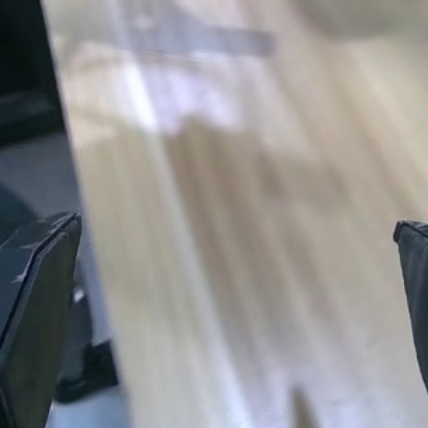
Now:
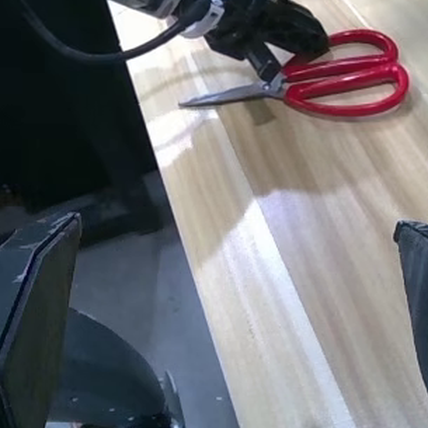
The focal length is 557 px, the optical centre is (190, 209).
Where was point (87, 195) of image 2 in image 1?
[15, 93]
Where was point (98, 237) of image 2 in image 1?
[26, 135]
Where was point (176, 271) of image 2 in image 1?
hidden
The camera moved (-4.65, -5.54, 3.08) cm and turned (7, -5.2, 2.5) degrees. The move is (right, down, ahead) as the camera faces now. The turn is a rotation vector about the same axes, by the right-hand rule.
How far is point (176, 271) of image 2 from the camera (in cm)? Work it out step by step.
Match in image 1: hidden, so can't triangulate
Depth ≈ 106.9 cm
